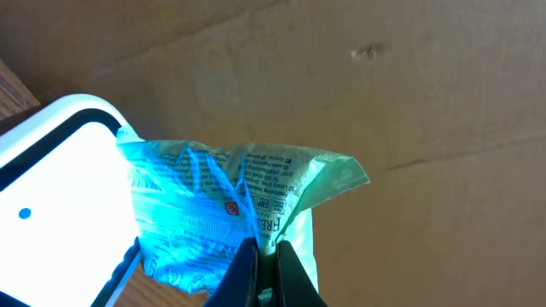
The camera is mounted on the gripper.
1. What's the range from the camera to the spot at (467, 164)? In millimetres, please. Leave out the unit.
214
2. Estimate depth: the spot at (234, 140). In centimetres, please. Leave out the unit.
21.4
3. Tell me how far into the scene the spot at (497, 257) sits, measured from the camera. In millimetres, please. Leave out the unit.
266
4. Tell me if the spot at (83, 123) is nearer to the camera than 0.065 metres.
No
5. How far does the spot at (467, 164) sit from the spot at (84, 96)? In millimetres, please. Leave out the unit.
257
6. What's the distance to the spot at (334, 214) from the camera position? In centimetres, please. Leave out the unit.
24.9
